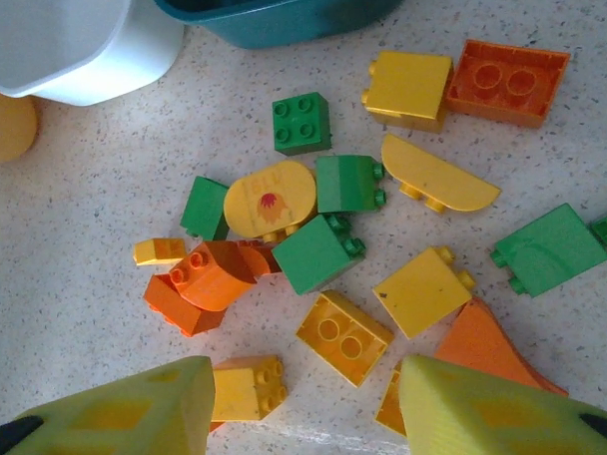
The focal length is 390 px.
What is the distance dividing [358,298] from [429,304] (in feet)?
0.182

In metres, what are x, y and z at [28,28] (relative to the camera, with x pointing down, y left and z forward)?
(-0.163, 0.225, 0.315)

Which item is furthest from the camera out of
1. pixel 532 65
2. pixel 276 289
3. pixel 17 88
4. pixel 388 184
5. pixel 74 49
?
pixel 74 49

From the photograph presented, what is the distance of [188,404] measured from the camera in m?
0.074

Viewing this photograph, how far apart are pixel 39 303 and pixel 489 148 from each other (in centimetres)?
39.9

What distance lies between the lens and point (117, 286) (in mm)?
323

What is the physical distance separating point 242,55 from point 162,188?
0.118 meters

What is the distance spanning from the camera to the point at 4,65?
304 mm

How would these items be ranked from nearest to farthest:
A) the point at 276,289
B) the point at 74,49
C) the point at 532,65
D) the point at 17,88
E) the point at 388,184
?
1. the point at 532,65
2. the point at 388,184
3. the point at 276,289
4. the point at 17,88
5. the point at 74,49

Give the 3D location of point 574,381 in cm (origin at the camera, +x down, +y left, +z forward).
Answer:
(7.8, -13.6, 19.5)

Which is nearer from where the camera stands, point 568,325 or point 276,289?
point 568,325

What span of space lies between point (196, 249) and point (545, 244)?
18.0 cm

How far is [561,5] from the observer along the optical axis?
20.4cm

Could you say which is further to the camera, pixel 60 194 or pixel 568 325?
pixel 60 194

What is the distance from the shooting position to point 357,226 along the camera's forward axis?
0.798ft

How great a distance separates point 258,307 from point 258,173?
0.308 ft

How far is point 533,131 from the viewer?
207 mm

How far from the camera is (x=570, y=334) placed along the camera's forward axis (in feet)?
0.645

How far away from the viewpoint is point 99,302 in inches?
13.01

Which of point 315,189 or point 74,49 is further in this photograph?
point 74,49

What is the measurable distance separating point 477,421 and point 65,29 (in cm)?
41.4

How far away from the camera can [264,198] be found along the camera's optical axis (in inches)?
9.22

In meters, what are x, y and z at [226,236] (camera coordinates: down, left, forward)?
(0.007, 0.056, 0.280)
